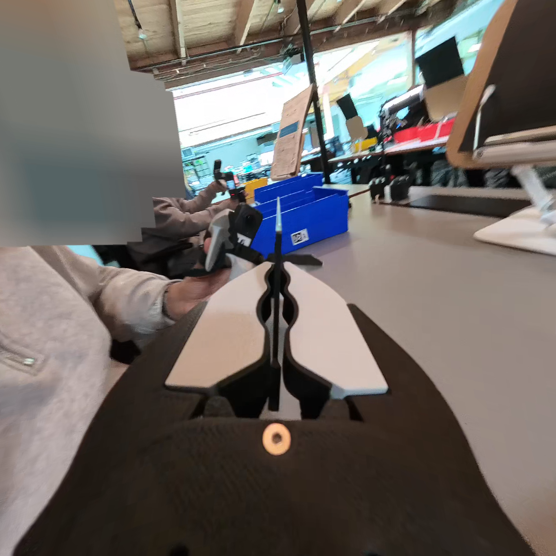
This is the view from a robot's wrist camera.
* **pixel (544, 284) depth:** 10.9 in
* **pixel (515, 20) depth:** 12.3 in
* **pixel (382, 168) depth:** 81.3 in
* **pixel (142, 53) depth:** 177.7 in
